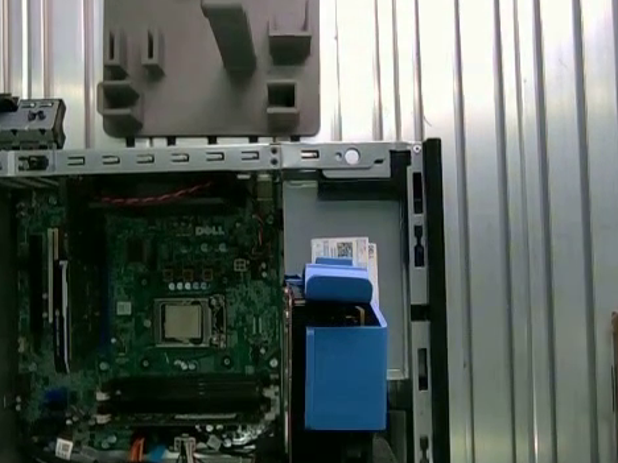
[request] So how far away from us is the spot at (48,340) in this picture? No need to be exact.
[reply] 47 cm
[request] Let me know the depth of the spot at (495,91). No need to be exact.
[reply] 51 cm
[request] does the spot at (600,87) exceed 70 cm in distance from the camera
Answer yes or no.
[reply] No
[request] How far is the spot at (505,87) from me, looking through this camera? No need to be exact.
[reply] 52 cm
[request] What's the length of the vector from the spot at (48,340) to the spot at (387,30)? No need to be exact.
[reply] 44 cm
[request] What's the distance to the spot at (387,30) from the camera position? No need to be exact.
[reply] 52 cm
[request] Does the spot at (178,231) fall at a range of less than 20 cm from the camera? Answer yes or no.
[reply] No
